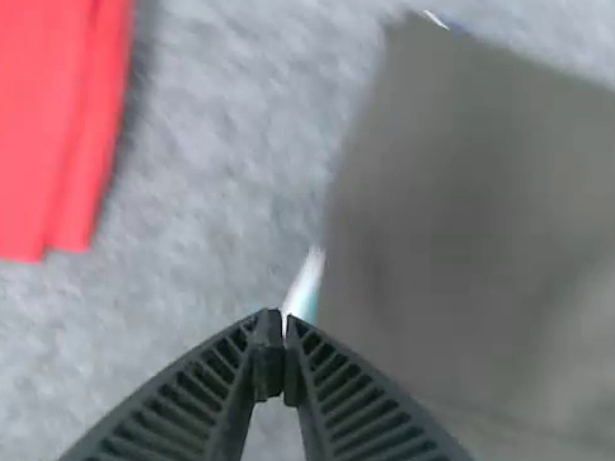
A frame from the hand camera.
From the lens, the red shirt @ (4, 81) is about 25.6 centimeters away.
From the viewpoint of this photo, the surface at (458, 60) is 24.1 centimeters away.
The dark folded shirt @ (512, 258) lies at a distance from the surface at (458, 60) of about 8.6 centimeters.
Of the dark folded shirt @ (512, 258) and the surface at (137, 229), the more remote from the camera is the surface at (137, 229).
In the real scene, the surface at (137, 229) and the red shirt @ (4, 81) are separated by 8.5 centimeters, point to point.
